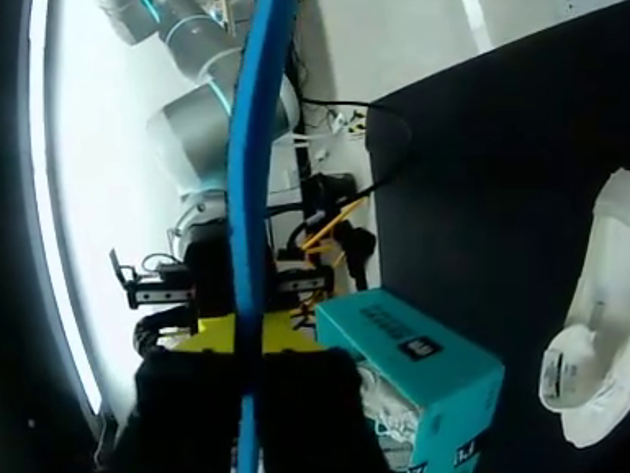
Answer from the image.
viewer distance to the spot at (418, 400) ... 0.39 m
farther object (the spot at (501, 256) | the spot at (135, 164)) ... the spot at (135, 164)
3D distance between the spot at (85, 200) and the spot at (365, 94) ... 2.58 m
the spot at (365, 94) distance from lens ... 2.12 m
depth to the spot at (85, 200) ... 2.65 m
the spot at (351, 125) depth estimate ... 2.39 m
